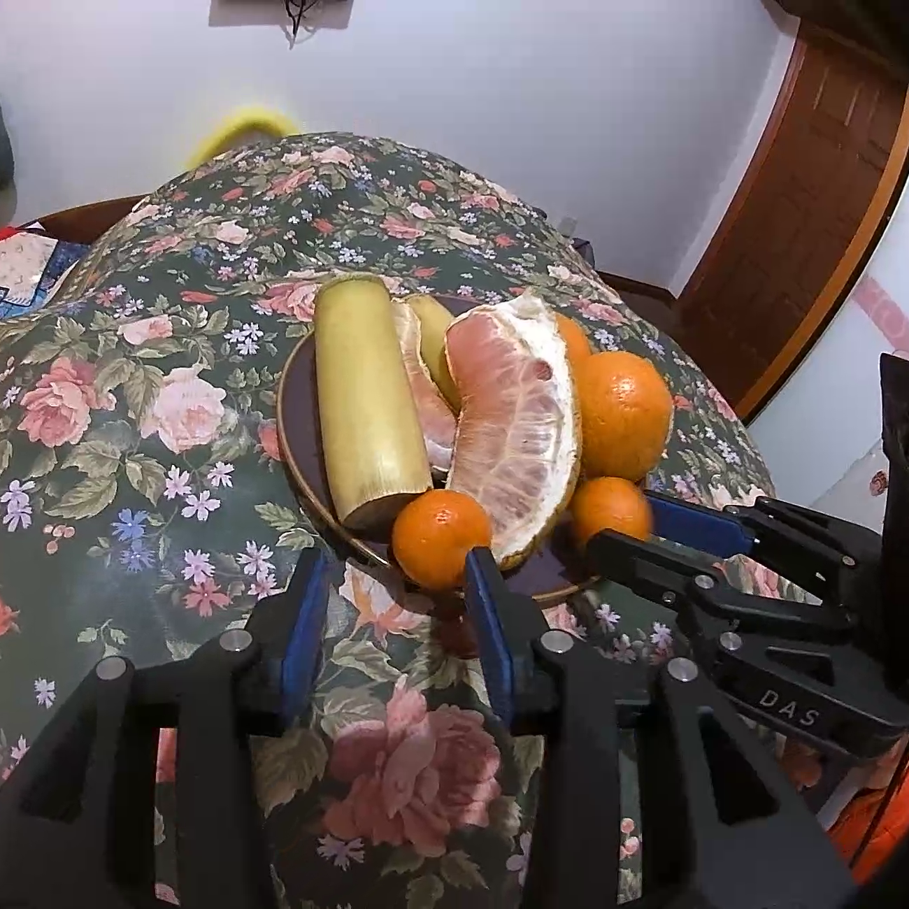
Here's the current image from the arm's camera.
Prompt: More than 20 millimetres wide: is that true of the yellow cylinder located at (376, 462)? Return a boolean.
Response: true

Prompt: Please report the distance between the lens and the peeled pomelo wedge located at (516, 449).
Response: Approximately 156 millimetres.

